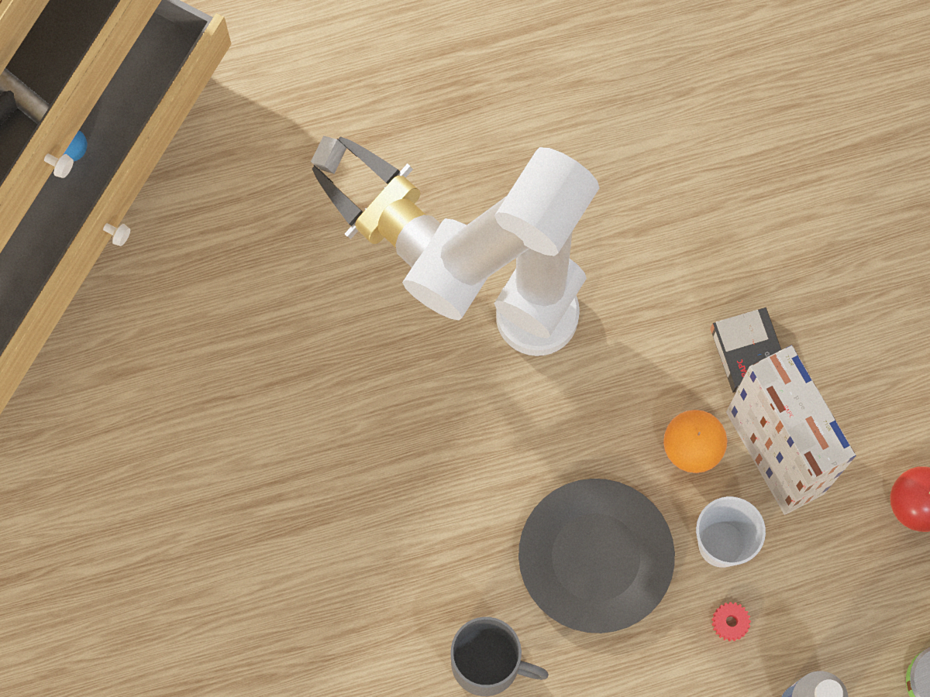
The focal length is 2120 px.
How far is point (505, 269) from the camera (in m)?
2.72
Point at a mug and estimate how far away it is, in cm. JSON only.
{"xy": [489, 657], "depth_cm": 258.8}
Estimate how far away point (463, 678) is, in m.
2.49
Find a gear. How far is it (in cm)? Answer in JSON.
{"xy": [734, 613], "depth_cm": 259.2}
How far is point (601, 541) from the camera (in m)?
2.63
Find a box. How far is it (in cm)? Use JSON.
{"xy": [789, 430], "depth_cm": 243.6}
